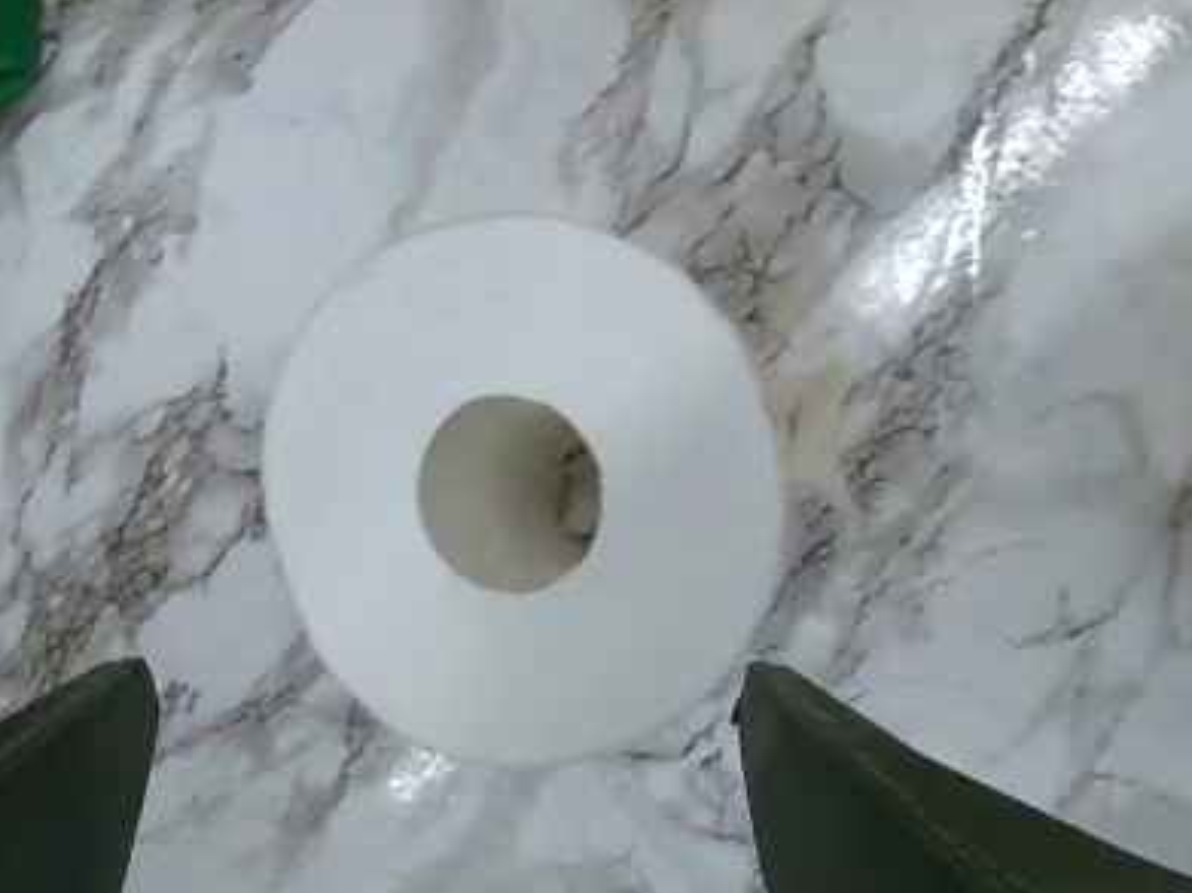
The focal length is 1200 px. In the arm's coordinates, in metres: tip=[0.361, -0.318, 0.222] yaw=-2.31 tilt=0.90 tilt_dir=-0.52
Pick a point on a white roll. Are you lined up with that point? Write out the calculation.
White roll: pixel (562, 586)
Spot straight below the gripper: (579, 637)
Gap right in the picture ≈ -0.003 m
Gap up in the picture ≈ 0.009 m
Picture right, in the arm's axes = (cos(yaw), sin(yaw)) = (cos(-2.31), sin(-2.31)) = (-0.674, -0.739)
Picture up, in the arm's axes = (-sin(yaw), cos(yaw)) = (0.739, -0.674)
Move = gap right * picture right + gap up * picture up = -0.003 * (-0.674, -0.739) + 0.009 * (0.739, -0.674) = (0.009, -0.004) m
New position = tip + move = (0.361, -0.318) + (0.009, -0.004) = (0.370, -0.322) m
Length of the move = sqrt(0.009^2 + (-0.004)^2) = 0.010 m
Lined up (within 0.02 m)? 0.010 < 0.02, so yes
